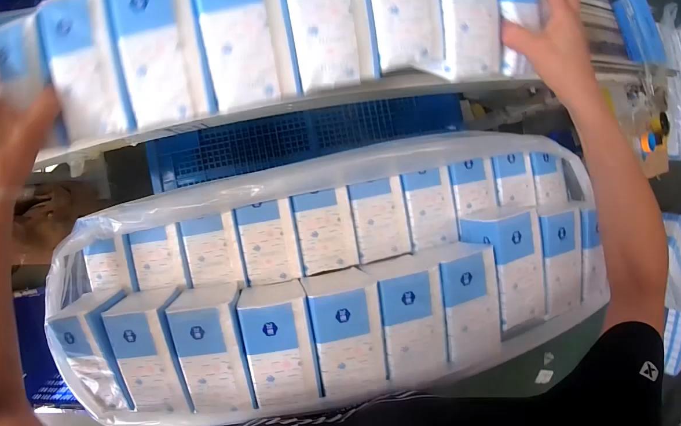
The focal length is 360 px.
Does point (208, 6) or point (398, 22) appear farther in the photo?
point (398, 22)

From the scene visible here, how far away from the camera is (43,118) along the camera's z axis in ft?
0.638

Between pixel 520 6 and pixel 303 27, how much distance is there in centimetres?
20.2

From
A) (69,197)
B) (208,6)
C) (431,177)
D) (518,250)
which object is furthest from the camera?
(69,197)

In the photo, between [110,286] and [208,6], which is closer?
[208,6]

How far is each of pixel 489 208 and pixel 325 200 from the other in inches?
8.37

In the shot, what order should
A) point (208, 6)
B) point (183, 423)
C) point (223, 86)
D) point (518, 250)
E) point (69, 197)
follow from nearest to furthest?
point (208, 6), point (223, 86), point (183, 423), point (518, 250), point (69, 197)

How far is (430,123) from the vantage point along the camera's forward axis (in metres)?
0.864

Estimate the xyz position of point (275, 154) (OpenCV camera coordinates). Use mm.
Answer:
(-150, -138, 820)

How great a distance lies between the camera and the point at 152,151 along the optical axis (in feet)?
2.429

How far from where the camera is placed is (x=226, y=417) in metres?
0.291

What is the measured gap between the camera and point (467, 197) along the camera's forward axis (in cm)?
42.4

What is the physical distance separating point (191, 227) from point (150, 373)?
16.7 centimetres

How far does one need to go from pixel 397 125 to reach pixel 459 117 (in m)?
0.182

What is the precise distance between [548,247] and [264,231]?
0.323m

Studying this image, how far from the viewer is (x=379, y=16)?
235 millimetres

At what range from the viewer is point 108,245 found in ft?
1.135

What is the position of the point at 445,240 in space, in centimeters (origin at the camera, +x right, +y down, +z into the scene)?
(12.9, 3.3, 42.1)

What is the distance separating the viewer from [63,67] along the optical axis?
0.621ft

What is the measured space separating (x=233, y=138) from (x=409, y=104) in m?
0.438

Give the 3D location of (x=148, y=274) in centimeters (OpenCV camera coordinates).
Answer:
(-21.7, 7.3, 36.1)

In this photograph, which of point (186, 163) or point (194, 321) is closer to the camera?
point (194, 321)

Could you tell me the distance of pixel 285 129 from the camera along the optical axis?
0.810 meters
